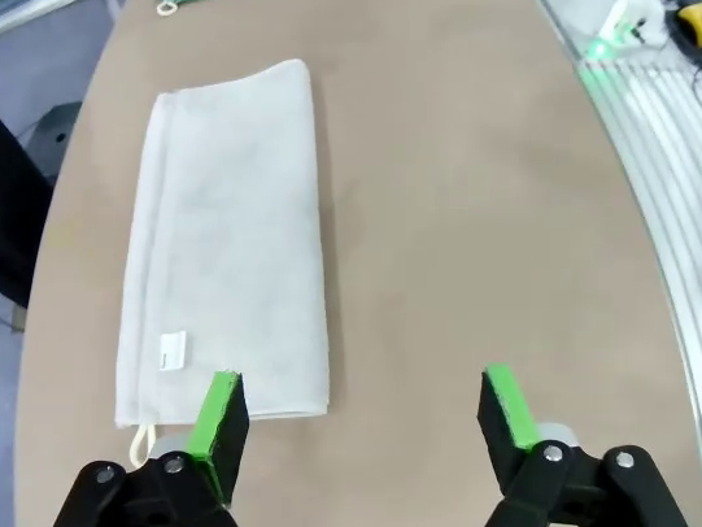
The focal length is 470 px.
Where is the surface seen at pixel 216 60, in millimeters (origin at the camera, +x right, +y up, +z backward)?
(-162, 241, -511)

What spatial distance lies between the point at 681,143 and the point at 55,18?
3.09 metres

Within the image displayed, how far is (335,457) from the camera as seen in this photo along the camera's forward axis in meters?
0.32

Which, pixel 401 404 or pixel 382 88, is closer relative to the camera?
pixel 401 404

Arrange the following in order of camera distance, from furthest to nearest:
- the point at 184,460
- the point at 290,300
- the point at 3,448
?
the point at 3,448, the point at 290,300, the point at 184,460

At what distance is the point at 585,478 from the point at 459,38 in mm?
518

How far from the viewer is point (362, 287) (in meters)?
0.38

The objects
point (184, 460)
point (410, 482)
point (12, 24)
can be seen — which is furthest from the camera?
point (12, 24)

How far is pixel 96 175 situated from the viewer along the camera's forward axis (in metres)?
0.45

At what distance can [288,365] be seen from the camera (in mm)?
351

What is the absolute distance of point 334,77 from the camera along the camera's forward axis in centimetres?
47.9

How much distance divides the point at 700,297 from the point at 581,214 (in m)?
0.27

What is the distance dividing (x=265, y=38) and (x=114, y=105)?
20.1 centimetres

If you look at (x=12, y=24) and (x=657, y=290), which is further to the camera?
(x=12, y=24)

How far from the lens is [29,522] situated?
302 mm

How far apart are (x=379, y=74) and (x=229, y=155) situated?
0.18 m

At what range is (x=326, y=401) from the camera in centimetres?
33.9

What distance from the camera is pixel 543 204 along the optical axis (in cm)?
39.7

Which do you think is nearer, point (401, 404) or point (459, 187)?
point (401, 404)

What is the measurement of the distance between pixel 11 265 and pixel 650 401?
1141 mm

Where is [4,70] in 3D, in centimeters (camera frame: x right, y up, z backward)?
(-200.0, 109.2, -201.9)

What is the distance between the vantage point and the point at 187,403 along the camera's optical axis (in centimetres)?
34.4

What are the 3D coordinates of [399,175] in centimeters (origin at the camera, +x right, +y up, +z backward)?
(4.3, 7.9, -41.9)
